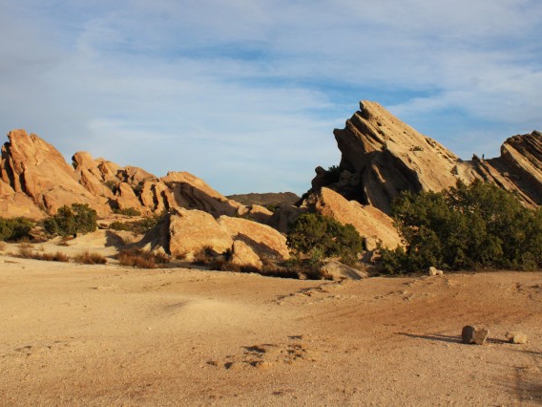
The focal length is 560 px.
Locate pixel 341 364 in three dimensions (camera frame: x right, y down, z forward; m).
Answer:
(0.88, 2.02, 7.03)

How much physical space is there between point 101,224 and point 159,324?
3774 centimetres

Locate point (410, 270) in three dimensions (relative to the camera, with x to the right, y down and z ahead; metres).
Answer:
(4.49, 2.16, 18.02)

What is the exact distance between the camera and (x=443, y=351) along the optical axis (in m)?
7.70

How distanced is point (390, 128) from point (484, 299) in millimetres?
37799

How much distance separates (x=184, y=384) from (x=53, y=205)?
5345 cm

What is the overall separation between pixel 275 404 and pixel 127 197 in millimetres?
61940

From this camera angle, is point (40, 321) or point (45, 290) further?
point (45, 290)

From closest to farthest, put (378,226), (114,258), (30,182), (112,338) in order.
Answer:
(112,338) < (114,258) < (378,226) < (30,182)

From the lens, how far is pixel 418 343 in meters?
8.21

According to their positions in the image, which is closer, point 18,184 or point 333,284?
point 333,284

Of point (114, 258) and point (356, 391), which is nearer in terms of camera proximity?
point (356, 391)

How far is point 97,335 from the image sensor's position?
338 inches

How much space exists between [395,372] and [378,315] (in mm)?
3831

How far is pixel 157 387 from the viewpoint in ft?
19.9

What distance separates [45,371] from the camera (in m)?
6.66

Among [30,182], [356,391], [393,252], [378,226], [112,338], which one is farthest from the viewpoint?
[30,182]

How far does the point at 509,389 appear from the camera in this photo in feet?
19.7

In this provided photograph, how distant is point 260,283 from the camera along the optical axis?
15.0 m

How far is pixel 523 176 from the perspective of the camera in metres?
41.4

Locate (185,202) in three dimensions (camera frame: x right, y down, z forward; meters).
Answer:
(-10.14, -0.17, 66.27)

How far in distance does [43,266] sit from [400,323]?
42.2 ft

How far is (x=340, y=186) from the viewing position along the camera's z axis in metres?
46.7
